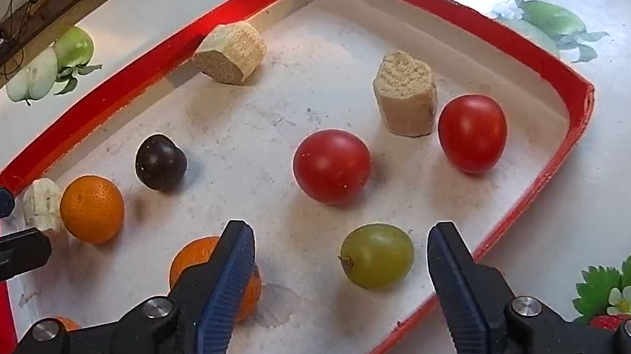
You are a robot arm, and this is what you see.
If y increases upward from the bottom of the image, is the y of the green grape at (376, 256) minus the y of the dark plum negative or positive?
Negative.
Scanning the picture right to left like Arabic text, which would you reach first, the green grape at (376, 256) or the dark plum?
The green grape.
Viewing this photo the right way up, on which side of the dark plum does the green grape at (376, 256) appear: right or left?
Right.
